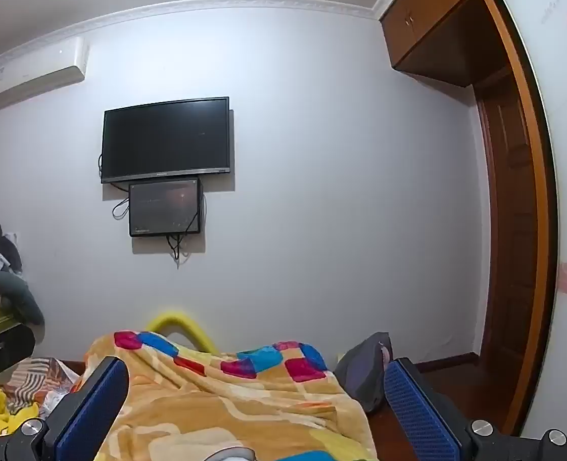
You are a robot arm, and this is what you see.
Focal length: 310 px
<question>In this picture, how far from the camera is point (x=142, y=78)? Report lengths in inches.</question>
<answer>That's 63.1 inches.</answer>
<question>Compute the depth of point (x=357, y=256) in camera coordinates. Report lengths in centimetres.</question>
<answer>Depth: 176.0 centimetres.</answer>
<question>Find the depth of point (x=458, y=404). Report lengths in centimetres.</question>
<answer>I'd say 138.8 centimetres.</answer>
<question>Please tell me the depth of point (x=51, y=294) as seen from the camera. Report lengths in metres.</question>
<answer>About 1.487 metres.</answer>
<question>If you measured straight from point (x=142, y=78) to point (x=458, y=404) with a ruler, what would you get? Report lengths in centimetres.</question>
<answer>Close to 267.5 centimetres.</answer>
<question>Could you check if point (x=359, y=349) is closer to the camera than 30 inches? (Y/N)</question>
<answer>N.</answer>
